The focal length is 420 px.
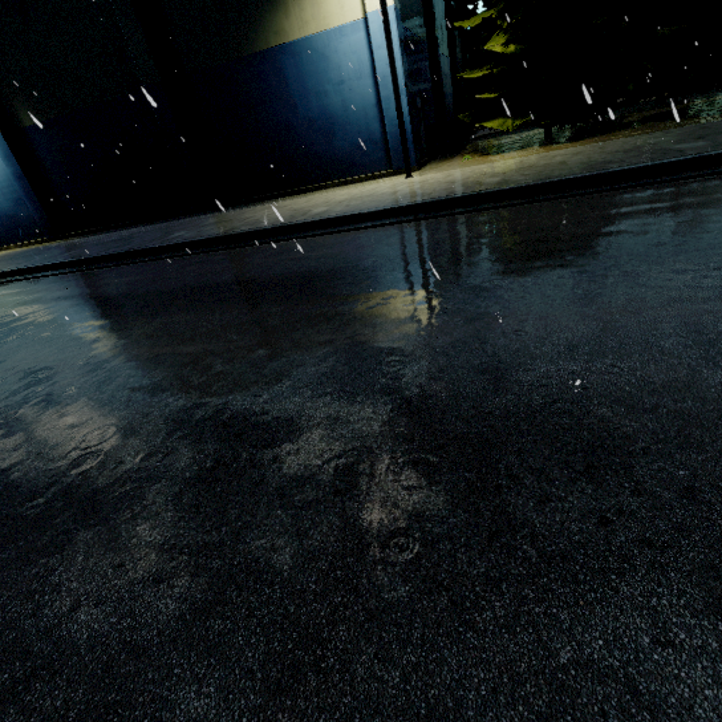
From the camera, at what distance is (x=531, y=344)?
3378mm

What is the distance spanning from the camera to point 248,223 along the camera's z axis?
11.9 metres

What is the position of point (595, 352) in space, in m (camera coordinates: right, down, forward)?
(1.74, -0.06, 3.07)

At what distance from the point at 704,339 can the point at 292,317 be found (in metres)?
3.98

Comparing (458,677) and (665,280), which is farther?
(665,280)

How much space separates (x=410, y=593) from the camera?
1769 mm

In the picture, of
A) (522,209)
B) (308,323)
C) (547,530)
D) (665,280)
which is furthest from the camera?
(522,209)

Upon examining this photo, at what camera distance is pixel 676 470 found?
6.57 feet

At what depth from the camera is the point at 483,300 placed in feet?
14.4

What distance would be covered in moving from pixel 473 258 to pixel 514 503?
4318 mm

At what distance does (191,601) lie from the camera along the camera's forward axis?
1.99 m

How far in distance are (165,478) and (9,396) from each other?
10.8 feet

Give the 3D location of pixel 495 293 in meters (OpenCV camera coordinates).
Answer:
(1.43, -0.71, 4.47)

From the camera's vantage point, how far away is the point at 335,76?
55.0 feet

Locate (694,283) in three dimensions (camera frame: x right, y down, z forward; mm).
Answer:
(2989, -694, 3689)

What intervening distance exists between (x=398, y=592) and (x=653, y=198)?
733 centimetres

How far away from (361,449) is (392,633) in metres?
1.17

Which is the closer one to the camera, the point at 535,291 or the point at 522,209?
the point at 535,291

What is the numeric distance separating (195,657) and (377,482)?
1.14 metres

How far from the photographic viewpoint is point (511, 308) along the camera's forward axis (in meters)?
4.06

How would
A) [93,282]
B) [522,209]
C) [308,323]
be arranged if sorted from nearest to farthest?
[308,323] → [522,209] → [93,282]

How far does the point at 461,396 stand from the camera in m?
2.96

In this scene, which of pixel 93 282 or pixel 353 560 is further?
pixel 93 282
